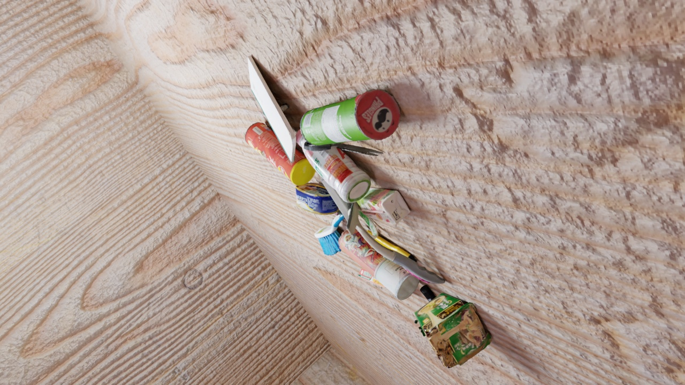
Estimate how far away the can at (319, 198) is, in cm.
119.3
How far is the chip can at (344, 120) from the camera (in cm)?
79.2
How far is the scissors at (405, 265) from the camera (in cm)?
103.7
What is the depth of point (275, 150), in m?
1.18
